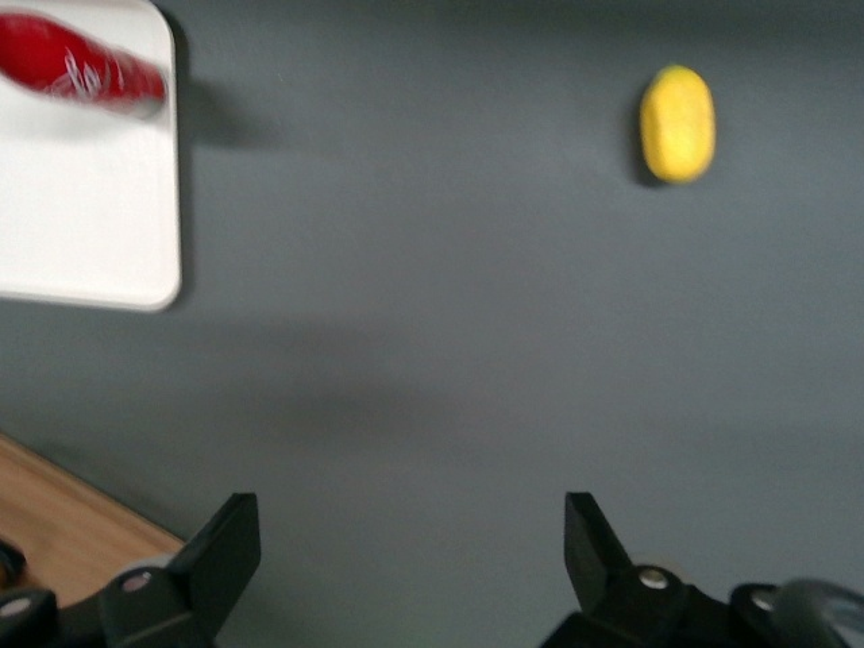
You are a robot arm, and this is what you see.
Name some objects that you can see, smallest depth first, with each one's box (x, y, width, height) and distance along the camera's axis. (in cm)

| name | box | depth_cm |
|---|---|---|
| red coca-cola bottle | [0, 11, 166, 105] | 33.1 |
| yellow lemon | [640, 65, 76, 117] | 38.3 |
| white tray | [0, 0, 181, 310] | 47.0 |

